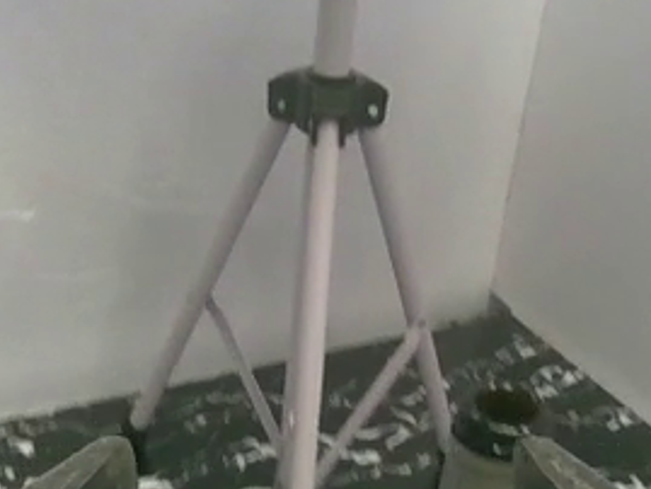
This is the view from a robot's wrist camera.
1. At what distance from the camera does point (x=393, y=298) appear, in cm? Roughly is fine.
Around 92 cm.
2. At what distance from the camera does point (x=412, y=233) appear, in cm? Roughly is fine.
Around 90 cm.
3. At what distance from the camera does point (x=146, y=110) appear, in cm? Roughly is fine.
Around 72 cm.
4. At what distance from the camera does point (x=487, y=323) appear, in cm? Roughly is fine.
Around 90 cm.
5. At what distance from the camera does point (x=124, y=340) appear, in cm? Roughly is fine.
Around 79 cm.
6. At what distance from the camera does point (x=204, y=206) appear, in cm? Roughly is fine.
Around 77 cm.
